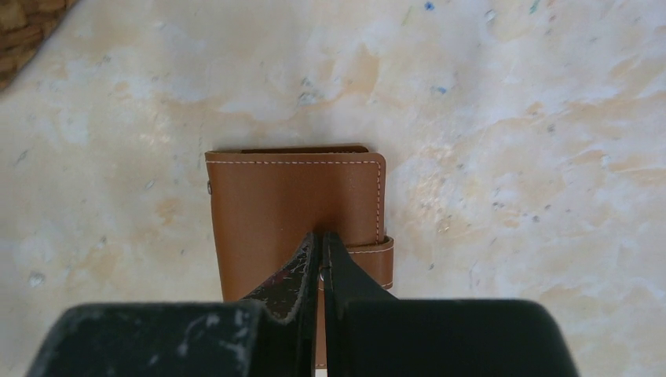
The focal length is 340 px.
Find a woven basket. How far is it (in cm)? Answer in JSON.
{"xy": [31, 17], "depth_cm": 13.0}
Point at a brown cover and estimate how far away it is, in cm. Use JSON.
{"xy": [292, 192], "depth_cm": 14.8}
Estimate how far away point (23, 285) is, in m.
0.18
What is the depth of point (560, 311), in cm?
17.5
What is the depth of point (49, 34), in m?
0.14
